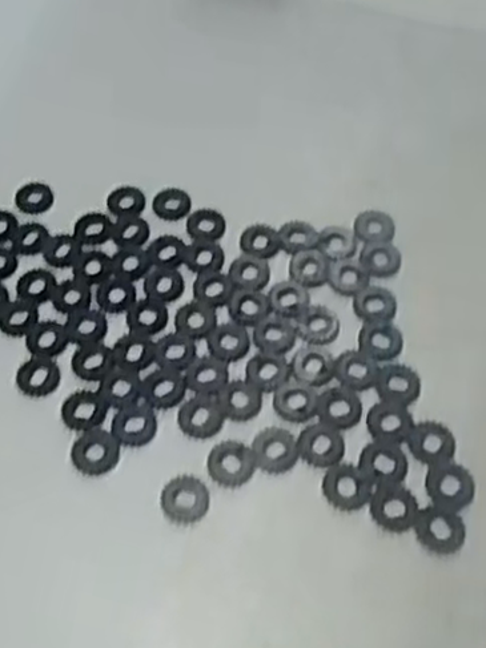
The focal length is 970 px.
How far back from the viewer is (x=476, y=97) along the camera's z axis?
285 mm

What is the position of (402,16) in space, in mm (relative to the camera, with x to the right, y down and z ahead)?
(53, -100, 307)

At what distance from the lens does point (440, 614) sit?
213 millimetres

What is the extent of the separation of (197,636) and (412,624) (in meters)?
0.04

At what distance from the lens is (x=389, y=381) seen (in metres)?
0.24

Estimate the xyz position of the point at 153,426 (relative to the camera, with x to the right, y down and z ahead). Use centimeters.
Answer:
(-2.1, 2.3, 23.4)

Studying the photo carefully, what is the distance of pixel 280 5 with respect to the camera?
1.020 ft

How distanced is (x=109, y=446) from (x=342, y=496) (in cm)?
5.4

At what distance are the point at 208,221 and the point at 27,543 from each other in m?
0.09

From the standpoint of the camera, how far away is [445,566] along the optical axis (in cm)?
21.8

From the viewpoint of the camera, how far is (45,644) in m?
0.21

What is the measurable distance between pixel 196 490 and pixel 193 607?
25 millimetres

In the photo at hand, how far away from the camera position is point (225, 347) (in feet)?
0.80

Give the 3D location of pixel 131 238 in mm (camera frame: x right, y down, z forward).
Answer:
(-30, -23, 262)

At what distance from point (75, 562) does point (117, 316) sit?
61mm

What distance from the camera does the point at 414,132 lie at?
28.0 cm

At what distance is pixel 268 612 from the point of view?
213mm

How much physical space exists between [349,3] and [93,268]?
12.9cm
